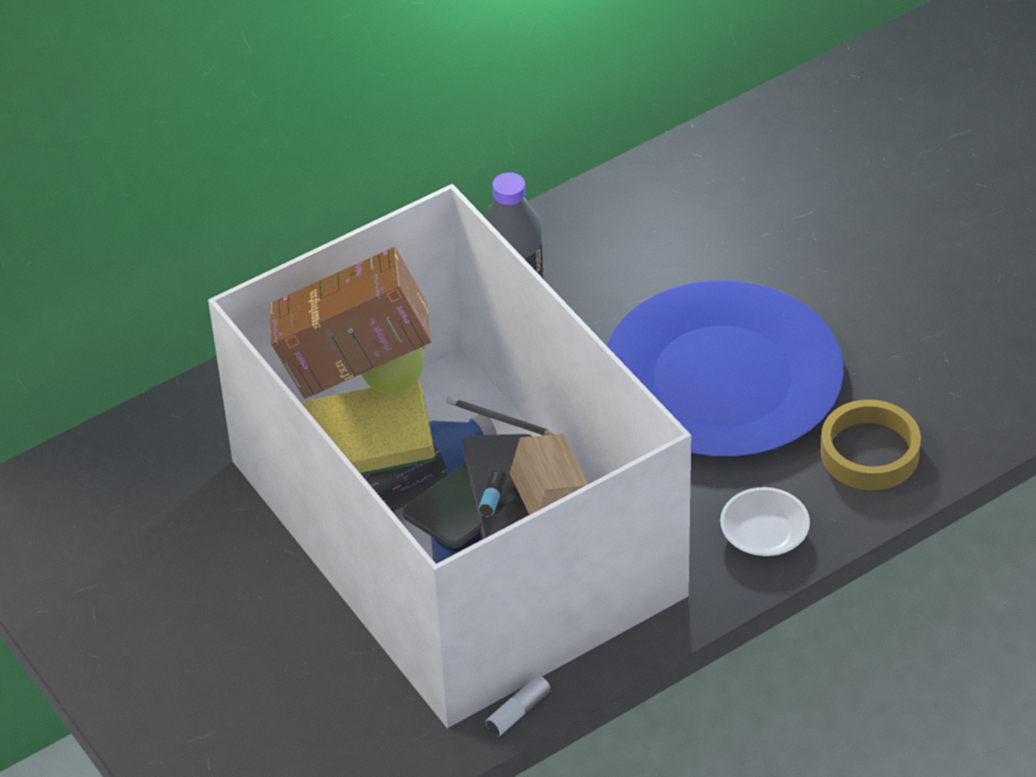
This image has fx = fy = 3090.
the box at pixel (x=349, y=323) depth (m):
2.72
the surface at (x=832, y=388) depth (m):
2.96
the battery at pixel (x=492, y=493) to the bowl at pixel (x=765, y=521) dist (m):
0.28
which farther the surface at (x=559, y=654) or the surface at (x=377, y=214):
surface at (x=377, y=214)
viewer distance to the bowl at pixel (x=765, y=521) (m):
2.86
